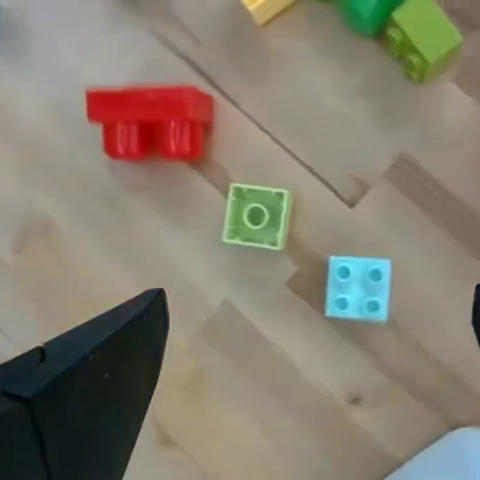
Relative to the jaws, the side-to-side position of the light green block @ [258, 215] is 2.8 cm to the left.
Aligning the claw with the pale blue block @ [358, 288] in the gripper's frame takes 2.4 cm to the right and 4.8 cm down.
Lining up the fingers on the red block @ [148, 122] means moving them 8.7 cm to the left and 3.1 cm up.
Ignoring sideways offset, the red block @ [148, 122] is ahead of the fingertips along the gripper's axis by 14.5 cm.
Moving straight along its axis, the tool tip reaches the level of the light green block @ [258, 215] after 12.8 cm.
